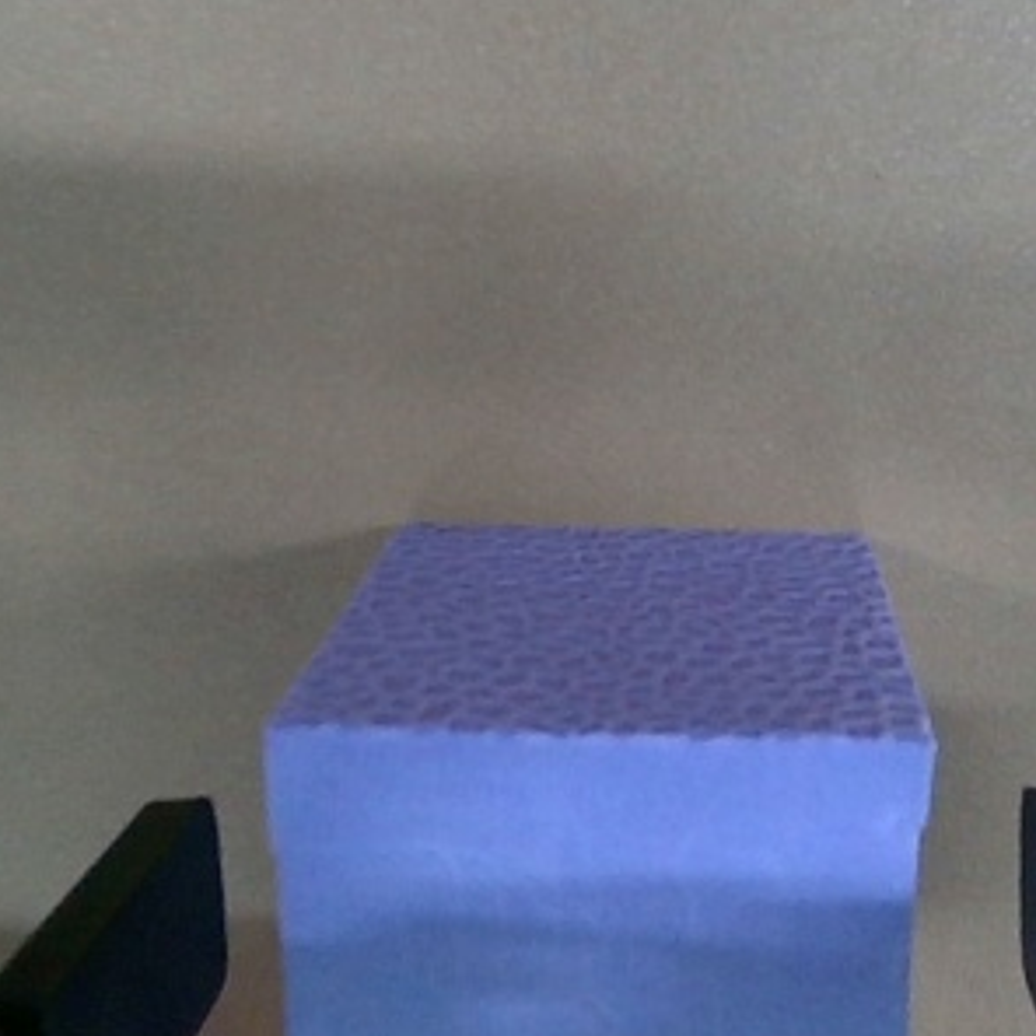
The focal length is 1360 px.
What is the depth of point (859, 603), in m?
0.150
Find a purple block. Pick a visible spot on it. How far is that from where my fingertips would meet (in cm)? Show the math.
Where the fingertips would meet: pixel (622, 817), depth ≈ 16.4 cm
Purple block: pixel (600, 775), depth ≈ 11.4 cm
Ahead = object depth − fingertip depth = 11.4 − 16.4 = -5.0 cm
Right of the fingertips ≈ 0.1 cm
Down from the fingertips ≈ -2.2 cm
Straight-line distance = √(ahead² + right² + down²) = √((-5.0)² + 0.1² + (-2.2)²) = 5.5 cm
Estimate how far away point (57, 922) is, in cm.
12.0
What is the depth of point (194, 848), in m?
0.140
